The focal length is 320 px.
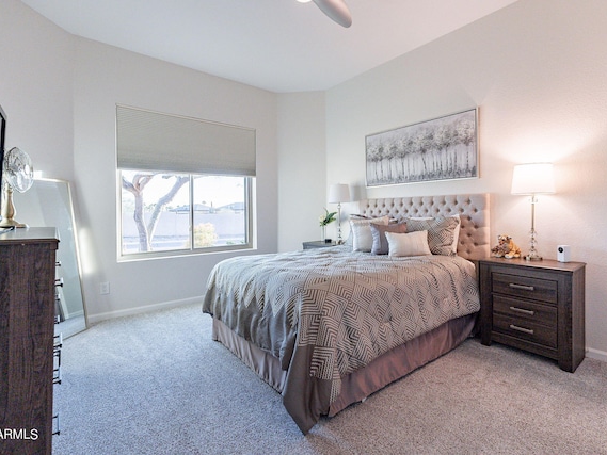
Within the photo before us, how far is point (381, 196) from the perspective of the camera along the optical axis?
160 inches

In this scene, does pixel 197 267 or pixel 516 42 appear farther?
pixel 197 267

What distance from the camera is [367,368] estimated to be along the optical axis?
6.35 ft

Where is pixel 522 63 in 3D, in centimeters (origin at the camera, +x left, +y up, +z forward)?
(-193, 145, 280)

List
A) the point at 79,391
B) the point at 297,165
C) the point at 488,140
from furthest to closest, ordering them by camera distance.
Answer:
the point at 297,165
the point at 488,140
the point at 79,391

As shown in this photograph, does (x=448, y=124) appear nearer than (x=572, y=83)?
No

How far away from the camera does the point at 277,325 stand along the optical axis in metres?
1.87

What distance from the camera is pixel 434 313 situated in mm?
2316

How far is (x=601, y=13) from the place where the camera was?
2.37 meters

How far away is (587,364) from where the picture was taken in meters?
2.37

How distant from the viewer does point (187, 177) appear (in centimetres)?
420

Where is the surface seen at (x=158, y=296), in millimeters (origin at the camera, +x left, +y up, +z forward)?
(1779, -850, 3868)

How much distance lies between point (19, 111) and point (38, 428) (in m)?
2.98

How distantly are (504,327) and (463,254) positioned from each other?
31.4 inches

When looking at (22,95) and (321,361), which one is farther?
(22,95)

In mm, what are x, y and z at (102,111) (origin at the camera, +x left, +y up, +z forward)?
(2211, 1282, 3477)

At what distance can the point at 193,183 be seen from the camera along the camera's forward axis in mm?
4240

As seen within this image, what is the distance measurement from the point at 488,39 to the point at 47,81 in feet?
14.0

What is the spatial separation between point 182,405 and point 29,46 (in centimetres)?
341

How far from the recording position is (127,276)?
12.0 ft

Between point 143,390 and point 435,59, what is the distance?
4.04 meters

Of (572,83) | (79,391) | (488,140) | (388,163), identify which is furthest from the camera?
(388,163)

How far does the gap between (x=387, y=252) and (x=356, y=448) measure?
1.85m
